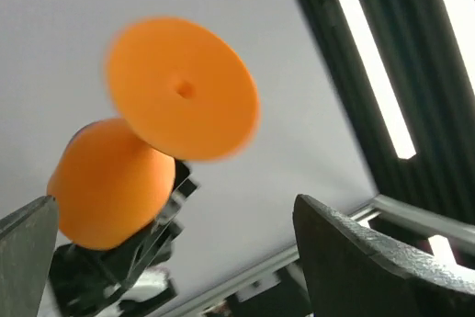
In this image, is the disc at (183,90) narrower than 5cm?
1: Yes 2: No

2

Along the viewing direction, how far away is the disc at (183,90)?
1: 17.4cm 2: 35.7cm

1

